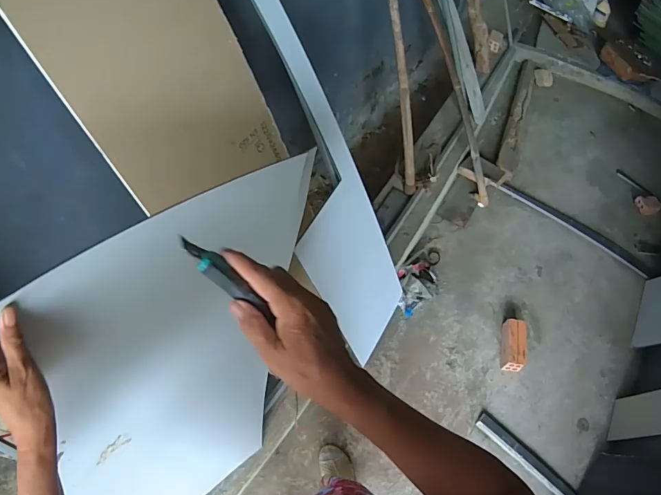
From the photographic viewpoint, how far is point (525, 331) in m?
1.383

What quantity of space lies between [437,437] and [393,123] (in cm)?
196.6

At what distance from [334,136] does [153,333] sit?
2.263ft

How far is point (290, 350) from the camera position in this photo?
1.086ft

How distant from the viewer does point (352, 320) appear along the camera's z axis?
1.228 metres

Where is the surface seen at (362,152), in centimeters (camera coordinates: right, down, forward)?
(15.8, -44.4, 196.8)

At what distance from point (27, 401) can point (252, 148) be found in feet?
2.359

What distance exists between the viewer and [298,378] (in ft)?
1.090

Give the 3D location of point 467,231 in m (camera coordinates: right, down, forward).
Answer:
(0.545, -0.076, 1.636)

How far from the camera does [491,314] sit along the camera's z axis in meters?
1.475

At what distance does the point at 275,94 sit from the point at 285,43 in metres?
0.459

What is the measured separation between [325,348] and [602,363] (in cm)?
152.0

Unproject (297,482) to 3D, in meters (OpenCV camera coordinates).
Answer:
(-0.076, 0.701, 1.145)

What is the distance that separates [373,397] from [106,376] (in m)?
0.320

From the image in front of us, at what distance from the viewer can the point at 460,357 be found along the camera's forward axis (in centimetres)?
138.9

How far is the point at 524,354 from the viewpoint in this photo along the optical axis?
4.349 ft

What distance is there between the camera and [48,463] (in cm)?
25.5

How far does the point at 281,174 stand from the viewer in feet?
2.125
